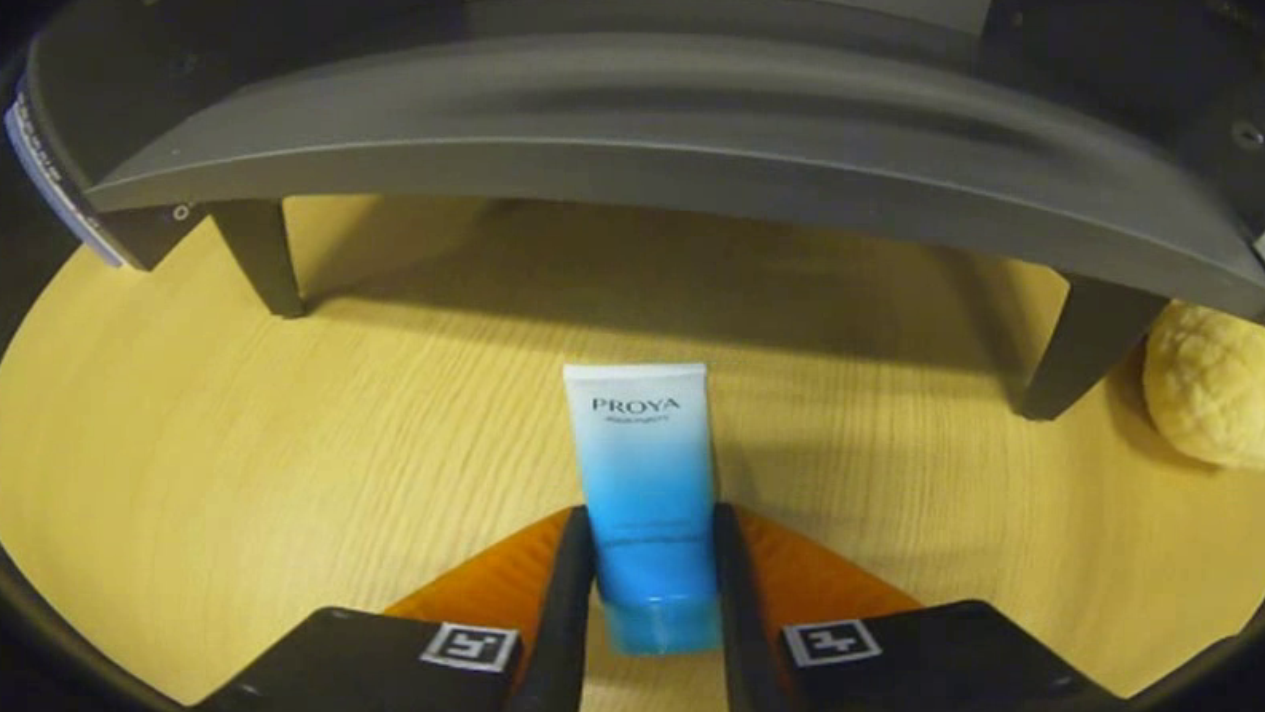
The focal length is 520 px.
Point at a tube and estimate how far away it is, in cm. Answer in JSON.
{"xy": [642, 494], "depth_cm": 12.7}
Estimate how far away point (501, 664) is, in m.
0.07
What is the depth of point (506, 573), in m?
0.10
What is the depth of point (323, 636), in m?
0.07
